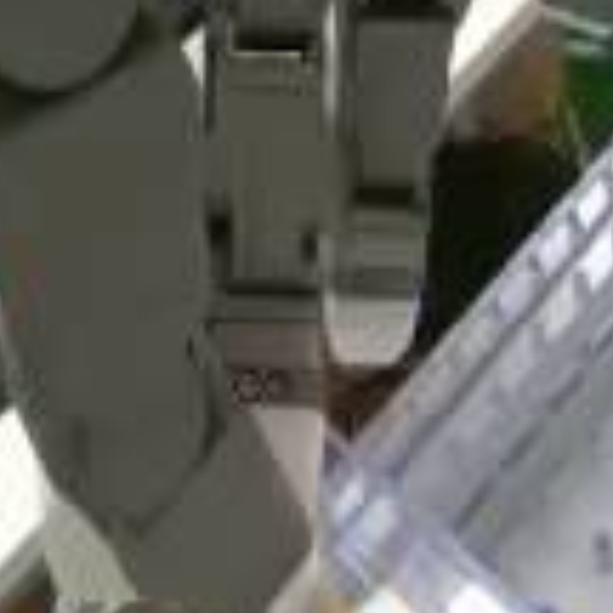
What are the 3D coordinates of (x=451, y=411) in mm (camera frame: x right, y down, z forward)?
(58, 32, 326)

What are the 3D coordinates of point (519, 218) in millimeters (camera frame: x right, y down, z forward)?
(261, -84, 985)

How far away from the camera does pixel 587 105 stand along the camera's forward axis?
4.414 feet

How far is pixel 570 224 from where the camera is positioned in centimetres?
35.4

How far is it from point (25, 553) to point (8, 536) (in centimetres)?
2.1

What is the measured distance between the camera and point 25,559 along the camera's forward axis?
0.552 metres

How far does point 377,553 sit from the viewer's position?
0.272 metres

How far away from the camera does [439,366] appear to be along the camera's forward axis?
1.097 feet

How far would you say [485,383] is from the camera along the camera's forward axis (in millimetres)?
326

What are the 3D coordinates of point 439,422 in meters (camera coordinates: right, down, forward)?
(0.053, 0.035, 0.325)

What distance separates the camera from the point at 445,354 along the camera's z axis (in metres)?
0.339

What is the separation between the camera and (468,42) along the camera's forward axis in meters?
0.707

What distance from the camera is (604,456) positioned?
0.288 m
